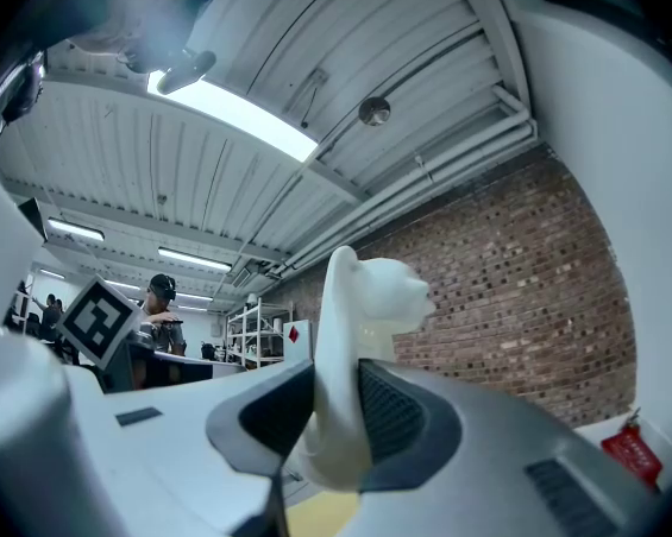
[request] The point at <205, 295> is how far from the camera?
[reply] 385 cm
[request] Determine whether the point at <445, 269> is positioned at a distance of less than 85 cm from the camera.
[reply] no
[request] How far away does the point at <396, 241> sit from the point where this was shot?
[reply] 178 cm
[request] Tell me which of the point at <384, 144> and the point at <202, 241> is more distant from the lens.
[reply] the point at <202, 241>
